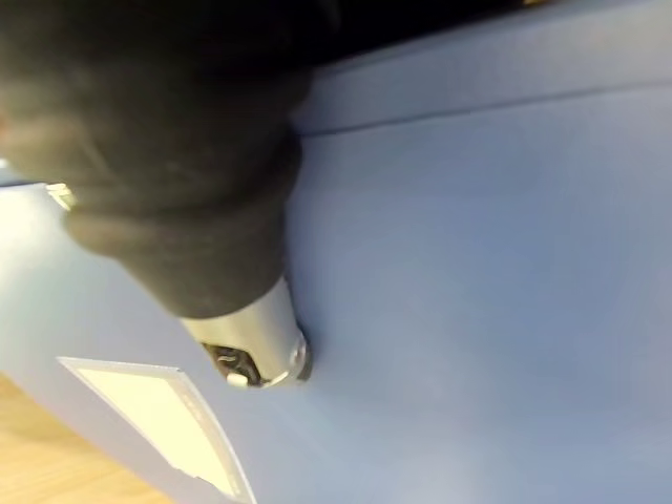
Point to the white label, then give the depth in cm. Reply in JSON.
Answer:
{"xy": [159, 419], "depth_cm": 16.6}

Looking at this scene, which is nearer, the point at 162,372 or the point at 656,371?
the point at 656,371

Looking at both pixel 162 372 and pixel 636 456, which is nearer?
pixel 636 456

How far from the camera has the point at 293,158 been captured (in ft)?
0.227

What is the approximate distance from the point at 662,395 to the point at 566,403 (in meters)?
0.019

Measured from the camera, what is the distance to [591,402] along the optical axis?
0.079 meters

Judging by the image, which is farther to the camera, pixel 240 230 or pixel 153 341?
pixel 153 341

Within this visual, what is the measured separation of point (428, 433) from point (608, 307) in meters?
0.065

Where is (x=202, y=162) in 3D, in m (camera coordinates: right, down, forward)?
(-0.022, -0.018, 0.058)

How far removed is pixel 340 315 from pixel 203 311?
0.037 metres

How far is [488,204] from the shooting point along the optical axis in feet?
0.206

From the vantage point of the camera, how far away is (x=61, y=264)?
0.370ft

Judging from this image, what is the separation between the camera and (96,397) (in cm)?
17.3

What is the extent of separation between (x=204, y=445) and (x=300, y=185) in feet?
0.509

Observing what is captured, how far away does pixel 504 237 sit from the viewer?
66 millimetres

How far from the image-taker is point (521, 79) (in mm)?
55

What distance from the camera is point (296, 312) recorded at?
9.5cm

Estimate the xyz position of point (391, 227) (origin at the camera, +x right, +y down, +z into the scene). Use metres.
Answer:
(0.015, -0.008, 0.073)
